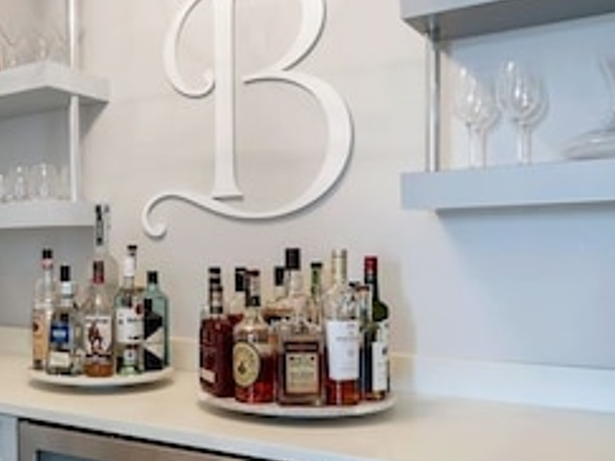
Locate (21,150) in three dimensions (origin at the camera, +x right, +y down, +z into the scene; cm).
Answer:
(-103, -29, 246)

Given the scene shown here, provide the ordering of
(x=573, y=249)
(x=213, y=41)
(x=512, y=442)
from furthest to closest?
1. (x=213, y=41)
2. (x=573, y=249)
3. (x=512, y=442)

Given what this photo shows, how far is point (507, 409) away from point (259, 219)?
79cm

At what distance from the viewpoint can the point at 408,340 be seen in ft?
6.38

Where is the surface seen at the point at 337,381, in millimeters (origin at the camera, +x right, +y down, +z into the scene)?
(51, 320, 1572)

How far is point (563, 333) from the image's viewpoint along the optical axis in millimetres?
1826

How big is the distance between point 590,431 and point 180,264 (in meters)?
1.15

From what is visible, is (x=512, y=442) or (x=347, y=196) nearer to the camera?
(x=512, y=442)

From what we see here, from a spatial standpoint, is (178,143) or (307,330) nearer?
(307,330)

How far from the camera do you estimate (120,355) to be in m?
1.87

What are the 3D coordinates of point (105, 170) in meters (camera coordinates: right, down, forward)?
(-0.68, -0.20, 2.33)

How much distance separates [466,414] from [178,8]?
56.0 inches

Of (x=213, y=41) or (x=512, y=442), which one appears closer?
(x=512, y=442)

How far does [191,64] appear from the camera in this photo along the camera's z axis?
87.3 inches

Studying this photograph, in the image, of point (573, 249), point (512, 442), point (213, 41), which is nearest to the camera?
point (512, 442)

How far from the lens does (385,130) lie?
199cm

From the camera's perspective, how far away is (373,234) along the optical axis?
1991 mm

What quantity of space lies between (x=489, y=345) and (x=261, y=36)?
1.03m

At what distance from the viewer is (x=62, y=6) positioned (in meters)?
2.43

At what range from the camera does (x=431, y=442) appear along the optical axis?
144 cm

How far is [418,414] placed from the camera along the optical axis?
5.55ft

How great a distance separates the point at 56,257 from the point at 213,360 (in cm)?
98

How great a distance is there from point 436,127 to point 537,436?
2.48ft
